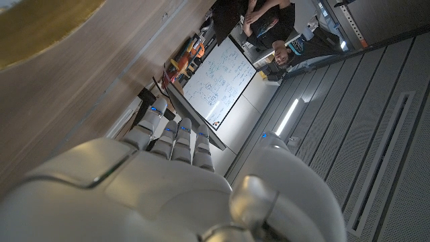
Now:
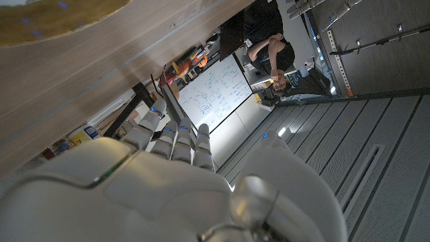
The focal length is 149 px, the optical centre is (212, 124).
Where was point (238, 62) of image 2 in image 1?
[235, 43]
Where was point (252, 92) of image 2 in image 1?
[256, 70]
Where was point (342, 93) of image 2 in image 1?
[355, 46]
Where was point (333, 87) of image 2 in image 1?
[343, 43]
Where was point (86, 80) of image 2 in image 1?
[91, 97]
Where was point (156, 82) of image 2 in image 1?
[159, 84]
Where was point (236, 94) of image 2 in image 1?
[240, 76]
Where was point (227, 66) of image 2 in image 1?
[225, 50]
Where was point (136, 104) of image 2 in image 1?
[145, 111]
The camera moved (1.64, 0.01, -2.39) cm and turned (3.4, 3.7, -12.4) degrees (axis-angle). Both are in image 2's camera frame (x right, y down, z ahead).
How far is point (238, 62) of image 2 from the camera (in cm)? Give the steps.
In image 1: (235, 43)
Lens distortion: small, but non-square pixels can throw off triangulation
Depth ≈ 234.1 cm
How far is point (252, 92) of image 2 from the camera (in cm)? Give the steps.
In image 1: (256, 70)
Lens distortion: small
With the camera's turn undone = (256, 70) rotated by (-3.4, -3.7, 12.4) degrees = (254, 90)
Shift in x = 254 - 252 = 2 px, too small to triangulate
Depth ≈ 253.6 cm
